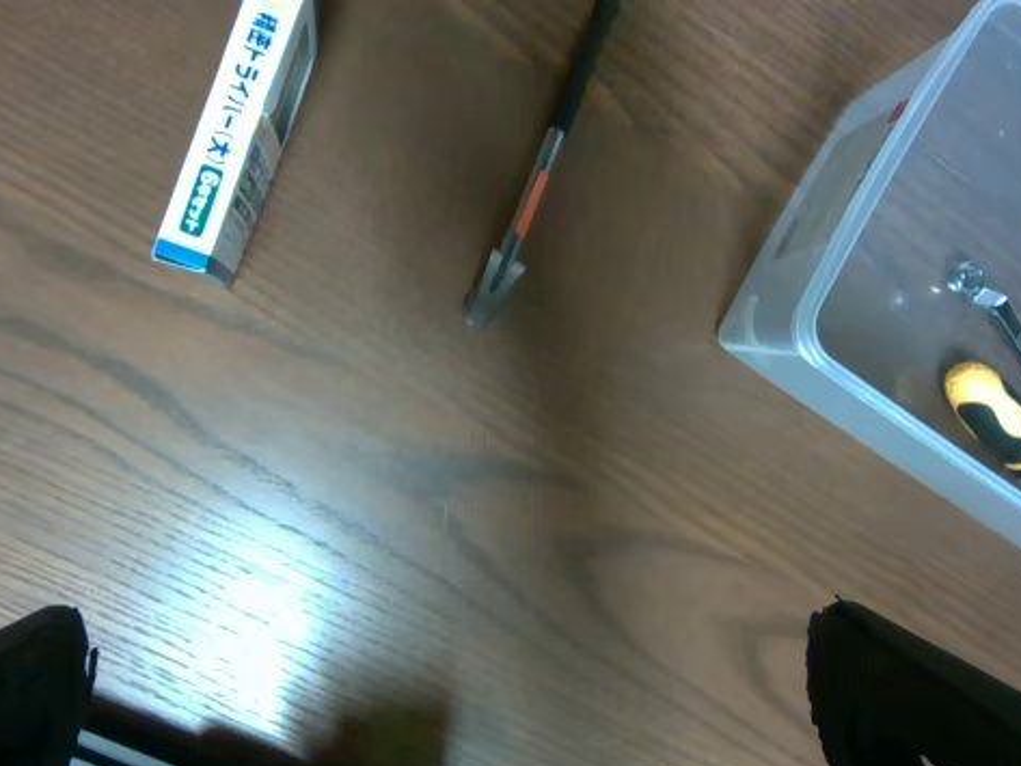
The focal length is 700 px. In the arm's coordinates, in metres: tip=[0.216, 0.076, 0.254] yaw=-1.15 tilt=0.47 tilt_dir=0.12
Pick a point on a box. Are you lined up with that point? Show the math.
Box: at (219, 195)
Where the gripper would land: (384, 452)
Error right in the picture ≈ -0.068 m
Error up in the picture ≈ 0.107 m
Picture right, in the arm's axes = (cos(yaw), sin(yaw)) = (cos(-1.15), sin(-1.15)) = (0.408, -0.913)
Picture up, in the arm's axes = (-sin(yaw), cos(yaw)) = (0.913, 0.408)
Move = error right × picture right + error up × picture up = -0.068 × (0.408, -0.913) + 0.107 × (0.913, 0.408) = (0.070, 0.106) m
Goal = tip + move = (0.216, 0.076) + (0.070, 0.106) = (0.286, 0.182) m
Length of the move = √(0.070² + 0.106²) = 0.127 m
Lined up (within 0.02 m)? 0.127 ≥ 0.02, so no
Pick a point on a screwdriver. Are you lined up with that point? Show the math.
Screwdriver: at (996, 419)
Where the gripper would land: (384, 452)
Error right in the picture ≈ 0.333 m
Error up in the picture ≈ 0.020 m
Picture right, in the arm's axes = (cos(yaw), sin(yaw)) = (cos(-1.15), sin(-1.15)) = (0.408, -0.913)
Picture up, in the arm's axes = (-sin(yaw), cos(yaw)) = (0.913, 0.408)
Move = error right × picture right + error up × picture up = 0.333 × (0.408, -0.913) + 0.020 × (0.913, 0.408) = (0.154, -0.296) m
Goal = tip + move = (0.216, 0.076) + (0.154, -0.296) = (0.370, -0.220) m
Length of the move = √(0.154² + (-0.296)²) = 0.334 m
Lined up (within 0.02 m)? 0.334 ≥ 0.02, so no
